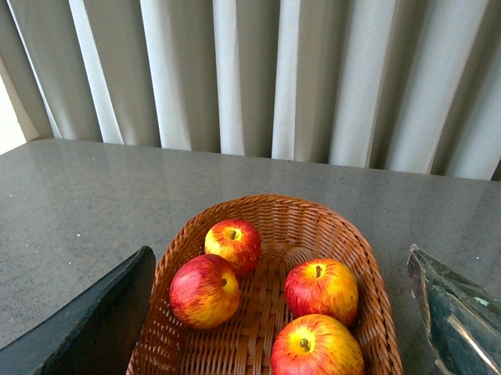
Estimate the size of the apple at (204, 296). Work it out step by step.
Actual size ≈ 7.0 cm
Edge pixels: (204, 255), (204, 328)
Size in pixels = 328 - 255 = 73 px
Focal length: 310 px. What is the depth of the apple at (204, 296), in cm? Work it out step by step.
Depth = focal length × actual size / size in pixels = 310 × 7.0 / 73 = 29.7 cm
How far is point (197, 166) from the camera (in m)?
0.691
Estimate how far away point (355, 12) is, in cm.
53.7
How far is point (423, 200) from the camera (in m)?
0.575
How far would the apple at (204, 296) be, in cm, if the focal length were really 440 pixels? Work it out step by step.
Depth = focal length × actual size / size in pixels = 440 × 7.0 / 73 = 42.2 cm
